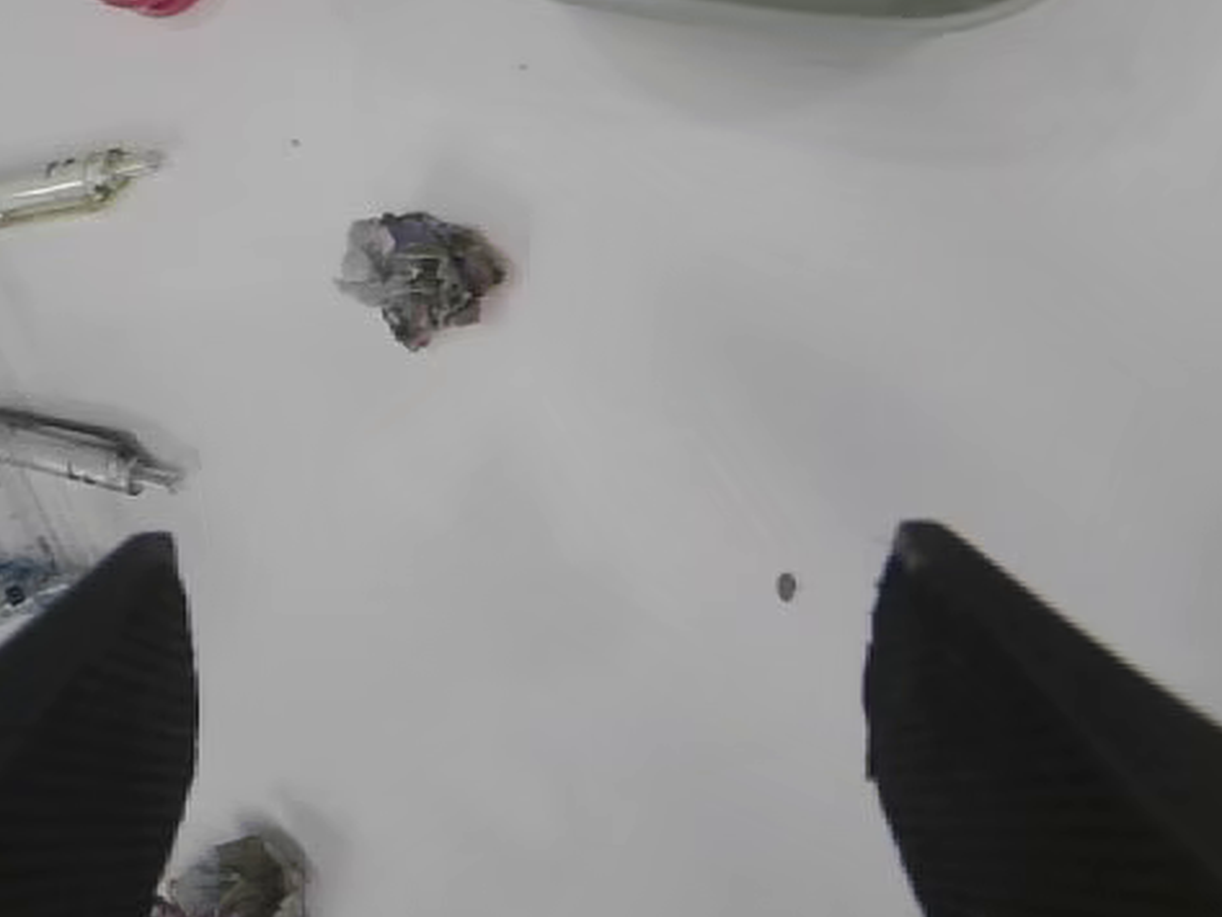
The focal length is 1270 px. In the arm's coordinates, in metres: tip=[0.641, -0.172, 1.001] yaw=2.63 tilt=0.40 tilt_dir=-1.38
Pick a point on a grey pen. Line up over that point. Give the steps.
Grey pen: pixel (55, 448)
Where the gripper would land: (719, 296)
Offset right in the picture ≈ -0.185 m
Offset up in the picture ≈ -0.048 m
Picture right, in the arm's axes = (cos(yaw), sin(yaw)) = (cos(2.63), sin(2.63)) = (-0.872, 0.490)
Picture up, in the arm's axes = (-sin(yaw), cos(yaw)) = (-0.490, -0.872)
Move = offset right * picture right + offset up * picture up = -0.185 * (-0.872, 0.490) + (-0.048) * (-0.490, -0.872) = (0.185, -0.049) m
New position = tip + move = (0.641, -0.172) + (0.185, -0.049) = (0.826, -0.221) m
Distance to move = sqrt(0.185^2 + (-0.049)^2) = 0.191 m
Lined up already (within 0.02 m)? 0.191 >= 0.02, so no
